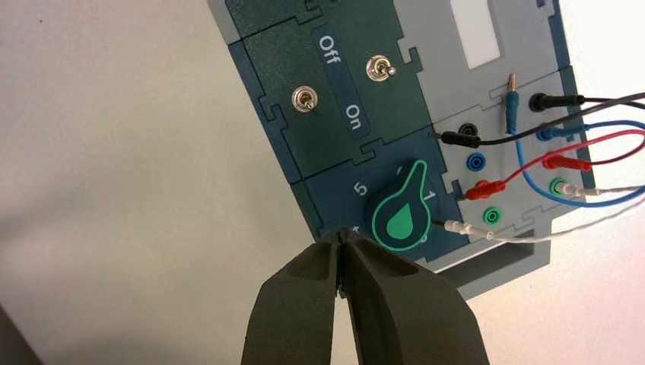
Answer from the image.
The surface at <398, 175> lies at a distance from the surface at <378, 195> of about 2.1 centimeters.
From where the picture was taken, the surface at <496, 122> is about 22.9 centimeters away.
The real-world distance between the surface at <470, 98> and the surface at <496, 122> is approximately 2.7 centimeters.
